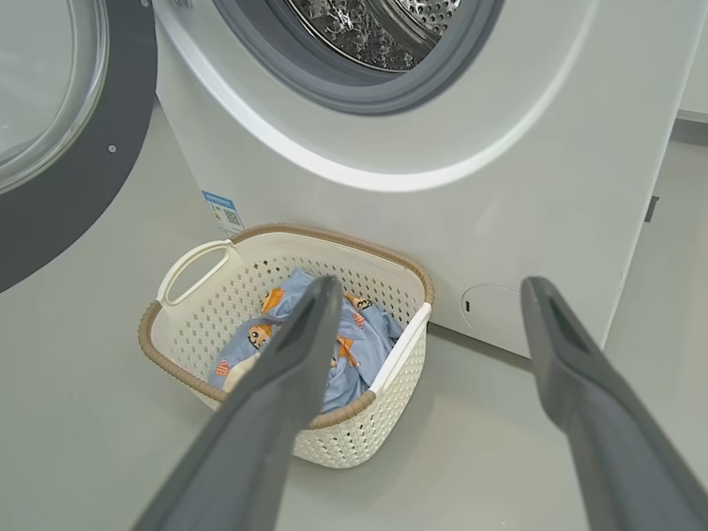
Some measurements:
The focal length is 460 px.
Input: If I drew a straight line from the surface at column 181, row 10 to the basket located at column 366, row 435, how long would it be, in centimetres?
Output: 49.5
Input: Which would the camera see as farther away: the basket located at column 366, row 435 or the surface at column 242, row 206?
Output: surface at column 242, row 206
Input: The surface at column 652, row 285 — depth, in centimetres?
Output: 62.3
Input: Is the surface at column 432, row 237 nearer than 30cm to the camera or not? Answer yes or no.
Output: No
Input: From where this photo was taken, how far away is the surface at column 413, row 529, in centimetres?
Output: 44.2
